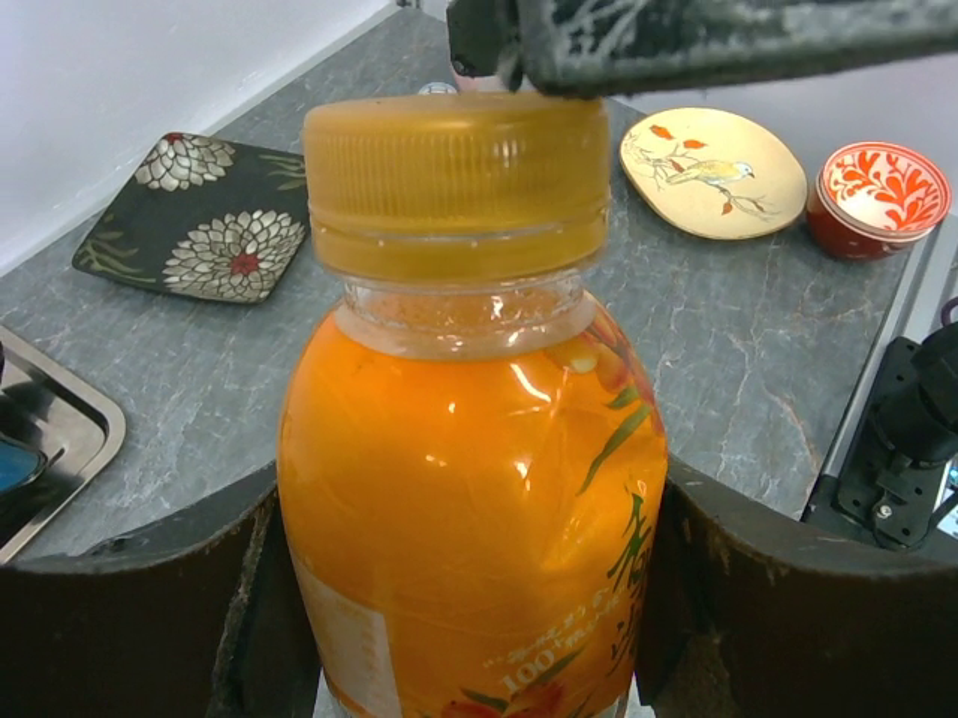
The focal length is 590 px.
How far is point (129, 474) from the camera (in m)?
0.45
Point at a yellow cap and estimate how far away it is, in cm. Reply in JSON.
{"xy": [473, 186], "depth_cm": 6.1}
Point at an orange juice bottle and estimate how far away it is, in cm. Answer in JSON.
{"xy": [473, 437], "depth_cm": 7.1}
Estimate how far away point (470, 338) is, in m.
0.07
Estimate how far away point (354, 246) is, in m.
0.07
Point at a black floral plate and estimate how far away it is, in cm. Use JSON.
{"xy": [207, 223], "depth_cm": 57.4}
